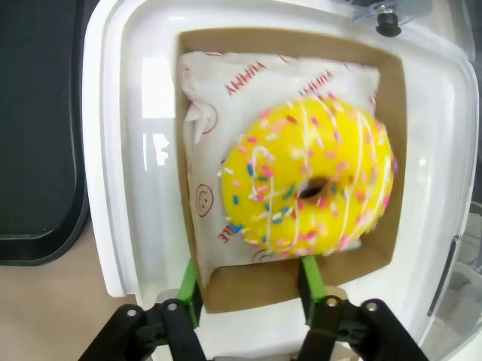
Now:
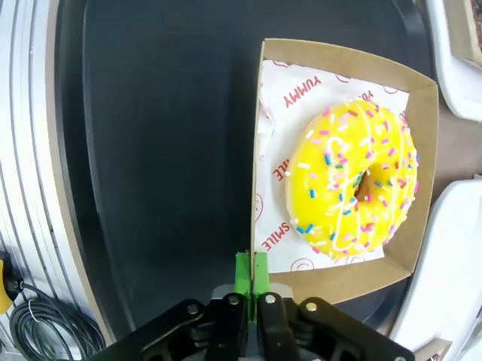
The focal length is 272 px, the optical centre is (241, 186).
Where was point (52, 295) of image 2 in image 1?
out of view
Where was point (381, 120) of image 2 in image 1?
moved
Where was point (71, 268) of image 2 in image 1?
out of view
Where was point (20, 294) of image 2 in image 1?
out of view
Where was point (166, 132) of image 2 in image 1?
out of view
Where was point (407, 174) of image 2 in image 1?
moved
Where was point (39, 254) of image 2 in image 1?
out of view
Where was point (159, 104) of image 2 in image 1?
out of view
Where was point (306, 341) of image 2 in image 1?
on the gripper
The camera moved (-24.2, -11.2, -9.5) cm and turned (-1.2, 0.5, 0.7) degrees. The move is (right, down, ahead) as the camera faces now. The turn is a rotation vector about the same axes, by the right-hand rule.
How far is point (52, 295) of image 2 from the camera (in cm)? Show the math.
In image 1: out of view, so can't triangulate
Depth ≈ 29.9 cm
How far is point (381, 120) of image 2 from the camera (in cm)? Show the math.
In image 1: it moved, so can't triangulate
Depth ≈ 12.0 cm
